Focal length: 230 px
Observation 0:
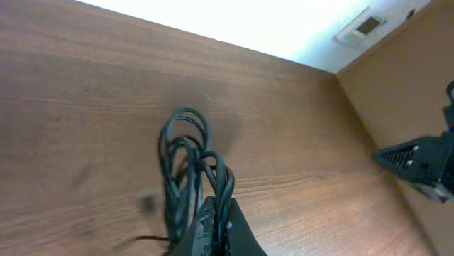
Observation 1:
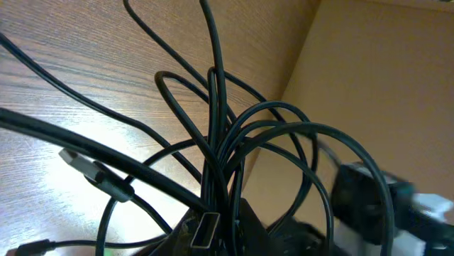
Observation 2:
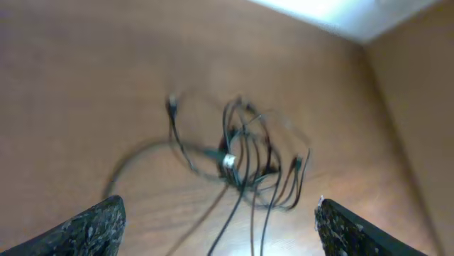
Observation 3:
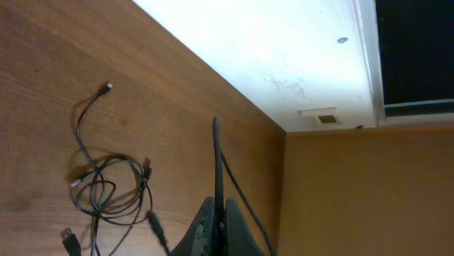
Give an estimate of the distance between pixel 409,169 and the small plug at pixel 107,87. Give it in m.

0.975 metres.

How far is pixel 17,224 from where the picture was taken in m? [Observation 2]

0.196 metres.

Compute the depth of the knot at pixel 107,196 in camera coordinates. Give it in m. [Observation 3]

0.391 metres.

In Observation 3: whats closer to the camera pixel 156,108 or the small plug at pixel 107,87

The small plug at pixel 107,87.

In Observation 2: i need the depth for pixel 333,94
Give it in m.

0.562 metres.

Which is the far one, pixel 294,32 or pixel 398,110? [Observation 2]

Pixel 398,110.

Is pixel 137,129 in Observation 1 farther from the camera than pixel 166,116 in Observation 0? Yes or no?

No.

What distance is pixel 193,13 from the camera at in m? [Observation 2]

0.387 metres.

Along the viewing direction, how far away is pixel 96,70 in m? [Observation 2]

0.271 metres.

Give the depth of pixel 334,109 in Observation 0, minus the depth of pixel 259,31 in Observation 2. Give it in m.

0.342 metres.

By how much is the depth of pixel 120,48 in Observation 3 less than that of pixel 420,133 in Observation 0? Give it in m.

0.332 metres.

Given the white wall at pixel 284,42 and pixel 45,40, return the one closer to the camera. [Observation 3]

Pixel 45,40.

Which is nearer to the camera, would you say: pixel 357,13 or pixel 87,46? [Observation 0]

Pixel 87,46.

